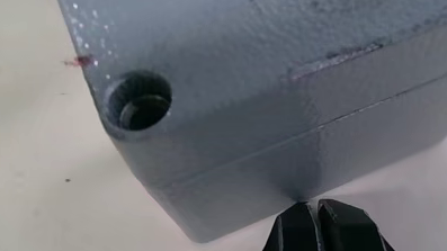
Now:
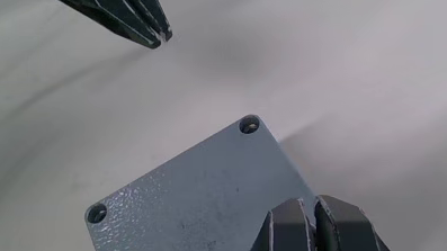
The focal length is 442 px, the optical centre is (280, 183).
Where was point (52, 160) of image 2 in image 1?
out of view
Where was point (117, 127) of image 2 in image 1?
out of view
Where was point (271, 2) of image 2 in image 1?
out of view
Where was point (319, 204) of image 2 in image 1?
on the gripper
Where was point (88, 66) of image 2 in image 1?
out of view
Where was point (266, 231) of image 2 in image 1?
on the gripper
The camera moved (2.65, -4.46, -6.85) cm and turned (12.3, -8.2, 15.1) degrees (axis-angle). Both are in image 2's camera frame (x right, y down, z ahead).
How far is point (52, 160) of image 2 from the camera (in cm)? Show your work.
Same point in image 1: out of view, so can't triangulate
Depth by eye ≈ 22.5 cm
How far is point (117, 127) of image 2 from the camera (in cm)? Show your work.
Same point in image 1: out of view, so can't triangulate
Depth by eye ≈ 22.7 cm
